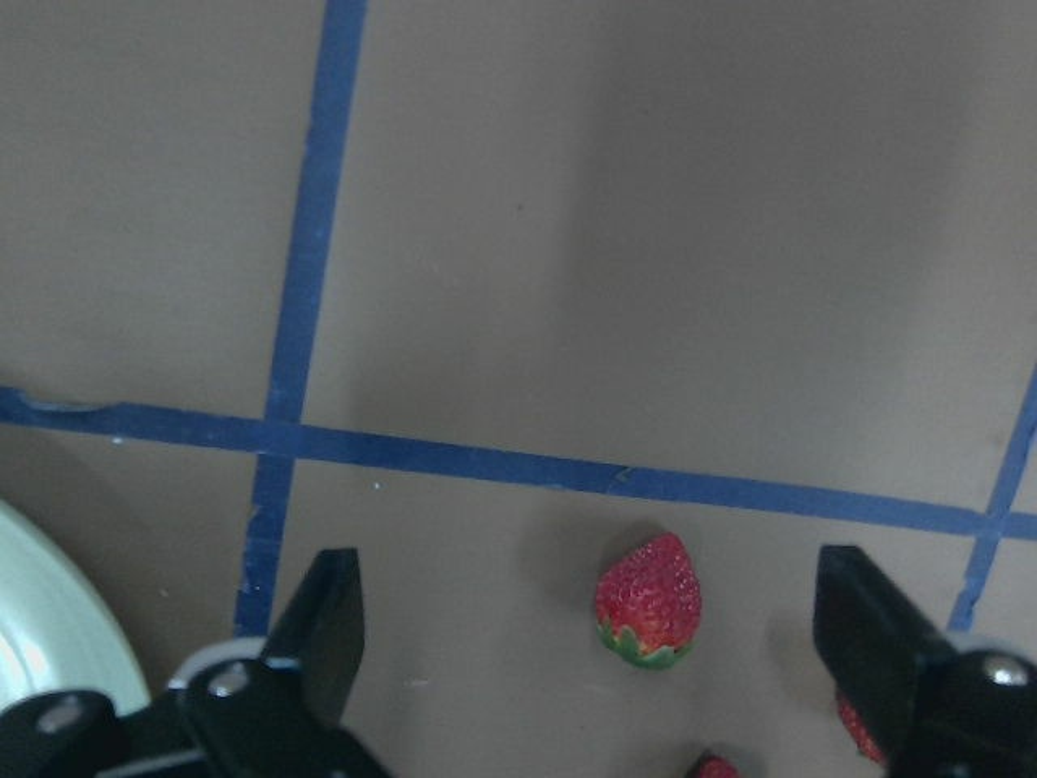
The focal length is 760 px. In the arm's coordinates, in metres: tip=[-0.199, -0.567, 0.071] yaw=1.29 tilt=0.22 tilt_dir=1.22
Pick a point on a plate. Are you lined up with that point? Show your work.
Plate: pixel (62, 641)
Spot straight below the gripper: (526, 468)
Offset right in the image ≈ -0.125 m
Offset up in the image ≈ -0.032 m
Image right, in the arm's axes = (cos(yaw), sin(yaw)) = (cos(1.29), sin(1.29)) = (0.277, 0.961)
Image up, in the arm's axes = (-sin(yaw), cos(yaw)) = (-0.961, 0.277)
Move = offset right * image right + offset up * image up = -0.125 * (0.277, 0.961) + (-0.032) * (-0.961, 0.277) = (-0.004, -0.129) m
Target = tip + move = (-0.199, -0.567) + (-0.004, -0.129) = (-0.203, -0.696) m
Distance to move = sqrt((-0.004)^2 + (-0.129)^2) = 0.129 m
Lined up (within 0.02 m)? 0.129 >= 0.02, so no
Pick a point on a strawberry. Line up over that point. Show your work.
Strawberry: pixel (645, 600)
Spot straight below the gripper: (526, 468)
Offset right in the image ≈ 0.029 m
Offset up in the image ≈ -0.033 m
Image right, in the arm's axes = (cos(yaw), sin(yaw)) = (cos(1.29), sin(1.29)) = (0.277, 0.961)
Image up, in the arm's axes = (-sin(yaw), cos(yaw)) = (-0.961, 0.277)
Move = offset right * image right + offset up * image up = 0.029 * (0.277, 0.961) + (-0.033) * (-0.961, 0.277) = (0.040, 0.019) m
Target = tip + move = (-0.199, -0.567) + (0.040, 0.019) = (-0.159, -0.548) m
Distance to move = sqrt(0.040^2 + 0.019^2) = 0.044 m
Lined up to begin with (within 0.02 m)? 0.044 >= 0.02, so no
